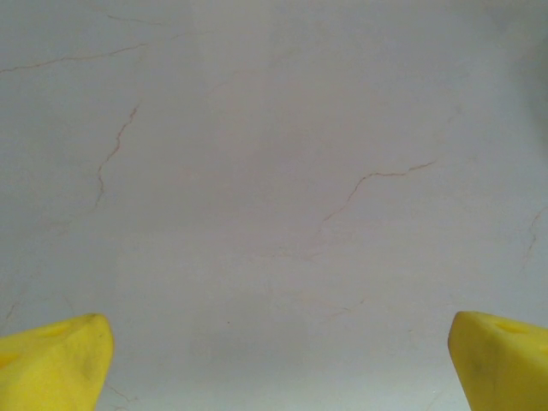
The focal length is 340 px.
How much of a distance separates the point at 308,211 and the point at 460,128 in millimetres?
169

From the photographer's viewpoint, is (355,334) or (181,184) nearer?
(355,334)

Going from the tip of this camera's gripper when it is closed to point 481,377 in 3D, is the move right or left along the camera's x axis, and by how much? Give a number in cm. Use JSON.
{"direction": "right", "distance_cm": 4.9}

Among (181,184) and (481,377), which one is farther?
(181,184)

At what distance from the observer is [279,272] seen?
0.855ft

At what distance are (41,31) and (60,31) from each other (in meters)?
0.02

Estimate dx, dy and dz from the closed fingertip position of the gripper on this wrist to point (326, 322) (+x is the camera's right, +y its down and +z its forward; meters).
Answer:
(0.038, 0.054, 0.160)

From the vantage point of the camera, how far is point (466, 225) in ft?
0.94

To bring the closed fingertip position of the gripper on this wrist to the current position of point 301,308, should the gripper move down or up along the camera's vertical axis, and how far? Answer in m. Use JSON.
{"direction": "down", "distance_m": 0.043}

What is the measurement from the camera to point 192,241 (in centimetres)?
26.1

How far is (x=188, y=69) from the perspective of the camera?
30.7cm

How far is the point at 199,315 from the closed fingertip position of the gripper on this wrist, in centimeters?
16.9

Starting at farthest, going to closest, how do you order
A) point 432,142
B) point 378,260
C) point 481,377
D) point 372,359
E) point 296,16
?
point 296,16
point 432,142
point 378,260
point 372,359
point 481,377

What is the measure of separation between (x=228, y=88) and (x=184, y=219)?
0.13 meters

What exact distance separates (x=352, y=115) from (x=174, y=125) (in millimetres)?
159

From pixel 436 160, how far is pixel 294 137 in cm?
12.9

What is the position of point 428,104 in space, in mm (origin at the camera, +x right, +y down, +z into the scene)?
(146, -95, 317)

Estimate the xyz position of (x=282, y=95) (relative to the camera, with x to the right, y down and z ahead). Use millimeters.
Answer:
(7, -100, 307)

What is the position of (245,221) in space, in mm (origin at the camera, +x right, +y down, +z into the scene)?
(-23, 13, 270)

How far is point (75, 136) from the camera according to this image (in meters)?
0.28

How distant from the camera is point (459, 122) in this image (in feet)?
1.03

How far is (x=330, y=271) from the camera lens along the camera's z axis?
26.4cm

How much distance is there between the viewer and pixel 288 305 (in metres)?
0.25

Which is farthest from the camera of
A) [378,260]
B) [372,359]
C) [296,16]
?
[296,16]

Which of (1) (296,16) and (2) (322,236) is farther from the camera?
(1) (296,16)

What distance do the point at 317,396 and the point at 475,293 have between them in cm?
15.0

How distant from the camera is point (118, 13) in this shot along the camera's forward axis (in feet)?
1.04
